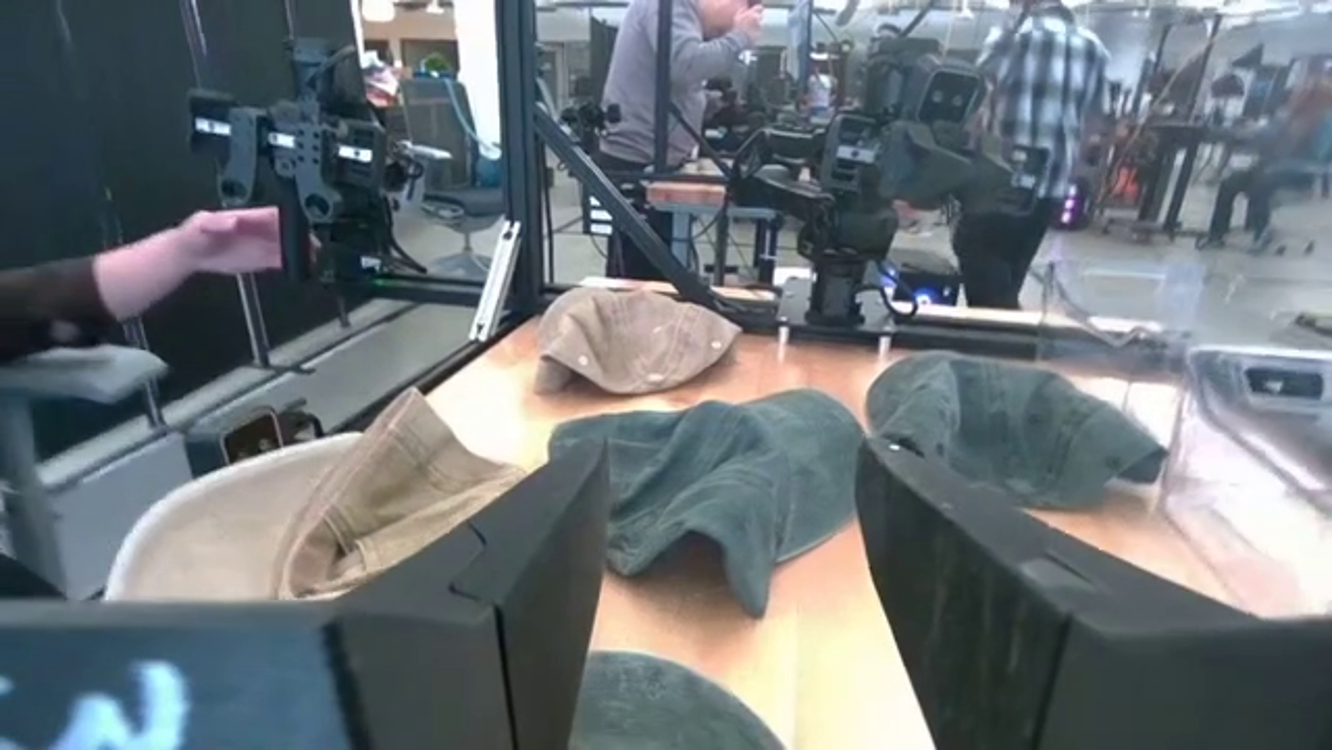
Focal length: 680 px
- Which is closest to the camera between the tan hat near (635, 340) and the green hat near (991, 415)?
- Looks like the green hat.
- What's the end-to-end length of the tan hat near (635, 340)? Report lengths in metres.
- I'd put the tan hat near (635, 340) at 0.178 metres.
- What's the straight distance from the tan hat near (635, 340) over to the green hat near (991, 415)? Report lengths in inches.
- Best guess: 12.4 inches.
